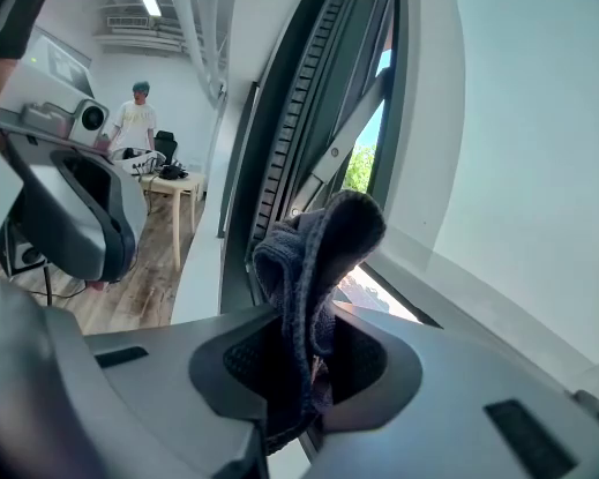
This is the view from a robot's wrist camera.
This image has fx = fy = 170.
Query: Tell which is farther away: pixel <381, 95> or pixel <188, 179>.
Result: Pixel <188, 179>
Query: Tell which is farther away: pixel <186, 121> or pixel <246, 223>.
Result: Pixel <186, 121>
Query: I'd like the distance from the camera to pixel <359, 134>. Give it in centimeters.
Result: Approximately 20.0 cm
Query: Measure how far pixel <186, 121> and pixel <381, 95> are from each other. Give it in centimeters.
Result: Approximately 392.1 cm
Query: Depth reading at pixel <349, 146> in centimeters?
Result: Approximately 20.3 cm
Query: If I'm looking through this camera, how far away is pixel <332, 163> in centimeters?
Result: Approximately 20.7 cm
